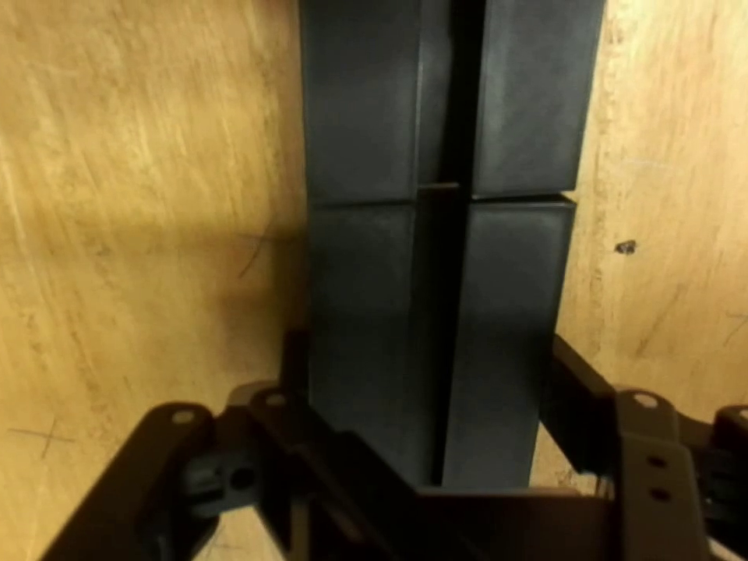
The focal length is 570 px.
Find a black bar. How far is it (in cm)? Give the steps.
Location: (506, 312)
Edges: (456, 338), (549, 348)
Apparent size = √((549 - 456)² + (348 - 338)²) = 94 px
Physical size ≈ 2.4 cm
Depth = focal length · physical size / apparent size = 570 · 2.4 / 94 = 14.6 cm
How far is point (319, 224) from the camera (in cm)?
12.7
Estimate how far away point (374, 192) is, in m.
0.125
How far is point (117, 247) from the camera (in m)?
0.149
